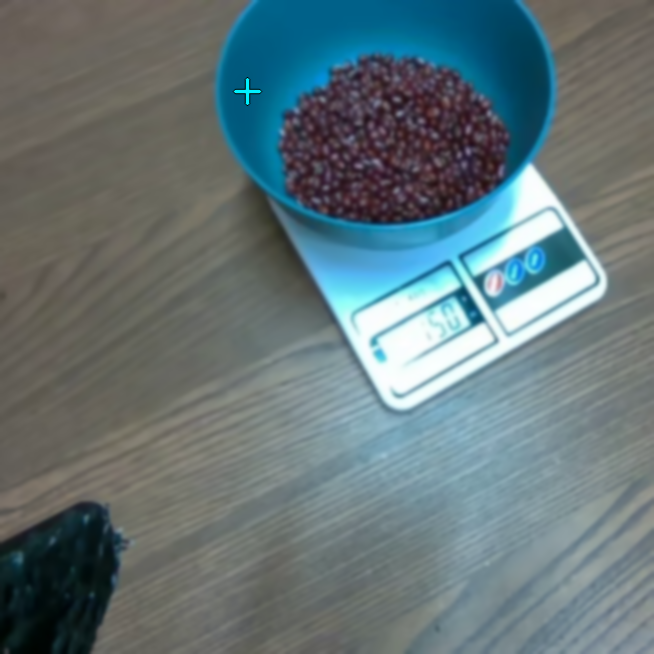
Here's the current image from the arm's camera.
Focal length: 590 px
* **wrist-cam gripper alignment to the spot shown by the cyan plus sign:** 8 cm left / 5 cm up
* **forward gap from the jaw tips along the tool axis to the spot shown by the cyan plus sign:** 27 cm
